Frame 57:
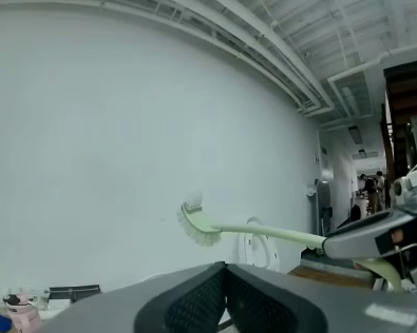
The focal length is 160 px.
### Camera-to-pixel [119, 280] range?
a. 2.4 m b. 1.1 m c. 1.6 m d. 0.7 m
d

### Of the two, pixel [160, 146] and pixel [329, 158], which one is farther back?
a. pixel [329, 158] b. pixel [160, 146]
a

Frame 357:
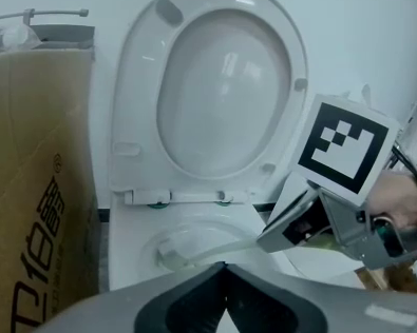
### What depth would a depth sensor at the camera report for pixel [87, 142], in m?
0.4 m.

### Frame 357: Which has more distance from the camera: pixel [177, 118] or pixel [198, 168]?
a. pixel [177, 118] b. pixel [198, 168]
b

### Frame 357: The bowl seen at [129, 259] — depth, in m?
0.2 m.

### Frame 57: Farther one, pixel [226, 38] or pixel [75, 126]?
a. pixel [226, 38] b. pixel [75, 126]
a

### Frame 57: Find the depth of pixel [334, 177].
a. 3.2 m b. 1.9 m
a

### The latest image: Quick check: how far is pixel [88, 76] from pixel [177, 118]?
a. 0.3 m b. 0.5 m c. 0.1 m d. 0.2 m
a

